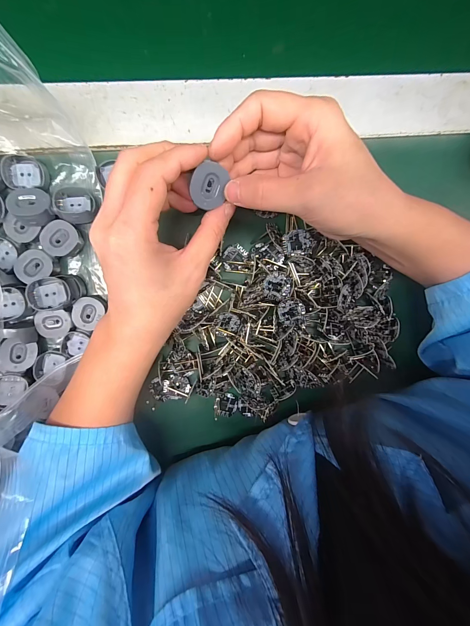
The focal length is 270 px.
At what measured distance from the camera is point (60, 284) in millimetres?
209

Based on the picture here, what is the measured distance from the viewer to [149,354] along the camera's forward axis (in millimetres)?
191

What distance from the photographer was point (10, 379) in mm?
218

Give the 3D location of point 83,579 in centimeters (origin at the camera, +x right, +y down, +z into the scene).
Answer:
(-8.7, 15.2, 15.4)

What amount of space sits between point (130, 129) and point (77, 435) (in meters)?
0.236

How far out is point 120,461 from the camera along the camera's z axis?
0.656ft

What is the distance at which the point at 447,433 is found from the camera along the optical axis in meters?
0.191

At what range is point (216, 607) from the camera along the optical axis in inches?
5.43

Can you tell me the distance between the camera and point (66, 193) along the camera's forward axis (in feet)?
0.687

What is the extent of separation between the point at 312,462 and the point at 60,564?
6.68 inches

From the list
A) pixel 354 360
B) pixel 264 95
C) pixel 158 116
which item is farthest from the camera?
pixel 354 360

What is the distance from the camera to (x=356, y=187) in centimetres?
15.3

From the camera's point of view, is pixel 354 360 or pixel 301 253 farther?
pixel 354 360

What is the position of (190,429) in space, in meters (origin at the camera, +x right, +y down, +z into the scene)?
(-0.044, 0.116, 0.267)

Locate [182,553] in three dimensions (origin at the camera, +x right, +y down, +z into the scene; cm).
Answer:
(-3.3, 14.9, 16.7)

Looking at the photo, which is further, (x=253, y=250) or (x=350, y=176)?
(x=253, y=250)

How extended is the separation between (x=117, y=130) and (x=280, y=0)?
1.533 feet

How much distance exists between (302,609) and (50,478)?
0.551ft

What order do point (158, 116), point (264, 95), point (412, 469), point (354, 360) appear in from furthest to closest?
point (354, 360)
point (158, 116)
point (412, 469)
point (264, 95)

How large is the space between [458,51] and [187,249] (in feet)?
1.373

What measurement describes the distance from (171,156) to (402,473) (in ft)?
0.778

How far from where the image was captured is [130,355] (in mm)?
184

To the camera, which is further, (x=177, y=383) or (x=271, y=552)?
(x=177, y=383)
